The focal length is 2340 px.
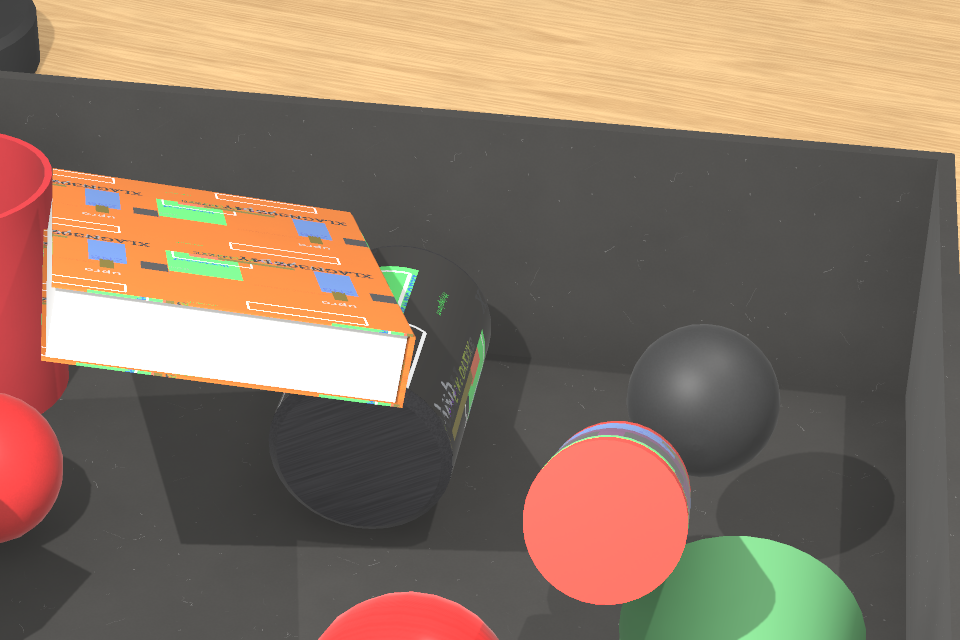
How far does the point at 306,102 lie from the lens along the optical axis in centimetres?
100.7

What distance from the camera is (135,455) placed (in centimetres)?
98.2

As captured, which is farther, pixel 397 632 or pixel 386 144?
pixel 386 144

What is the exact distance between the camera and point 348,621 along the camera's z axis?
30.78 inches

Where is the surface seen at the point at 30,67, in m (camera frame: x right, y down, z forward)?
(-0.248, -0.139, 1.287)

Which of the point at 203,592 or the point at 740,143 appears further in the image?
the point at 740,143

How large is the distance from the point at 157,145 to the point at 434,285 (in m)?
0.15

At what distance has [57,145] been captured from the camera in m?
1.03

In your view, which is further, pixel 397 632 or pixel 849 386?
pixel 849 386

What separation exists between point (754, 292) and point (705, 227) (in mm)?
38

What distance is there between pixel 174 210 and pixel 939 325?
300mm

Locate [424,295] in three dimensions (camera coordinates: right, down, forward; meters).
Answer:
(-0.023, -0.010, 0.959)

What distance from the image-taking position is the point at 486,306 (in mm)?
996

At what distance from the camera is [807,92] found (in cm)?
130.2

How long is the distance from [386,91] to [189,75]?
0.11 metres

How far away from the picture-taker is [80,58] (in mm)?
1321

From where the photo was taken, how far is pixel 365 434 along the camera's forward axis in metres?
0.91
